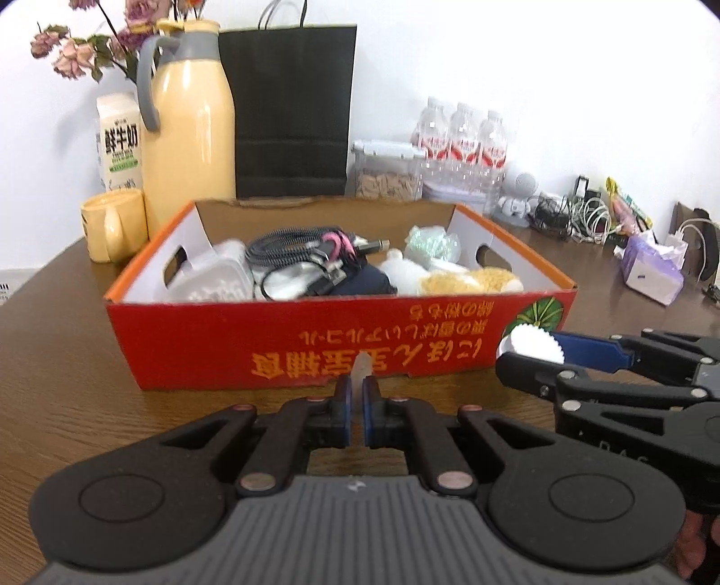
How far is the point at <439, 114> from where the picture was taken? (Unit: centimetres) The camera is 55.1 centimetres from the point at <439, 114>.
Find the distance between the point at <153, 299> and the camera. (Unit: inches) I'd estimate 8.4 inches.
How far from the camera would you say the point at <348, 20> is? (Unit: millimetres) About 465 millimetres.
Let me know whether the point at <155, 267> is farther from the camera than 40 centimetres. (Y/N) N
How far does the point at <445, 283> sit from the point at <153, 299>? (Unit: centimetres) approx 21.1 centimetres
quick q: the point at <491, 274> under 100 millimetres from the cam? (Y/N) N
